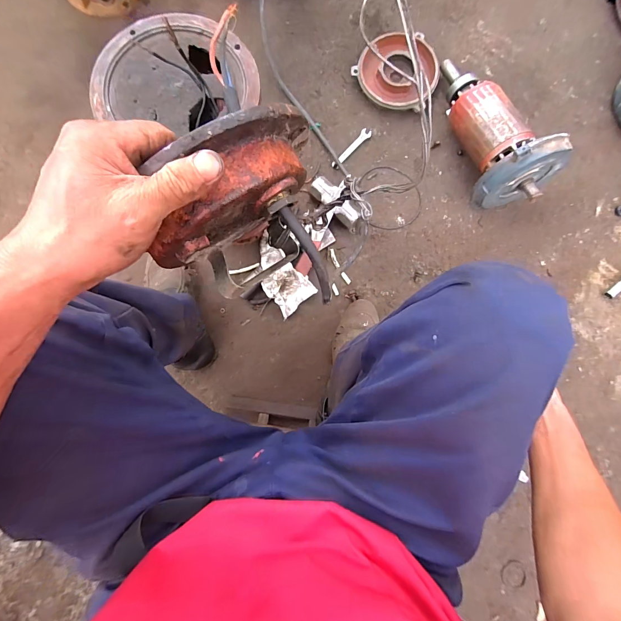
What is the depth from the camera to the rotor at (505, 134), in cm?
67.6
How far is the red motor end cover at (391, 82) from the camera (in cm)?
74.8
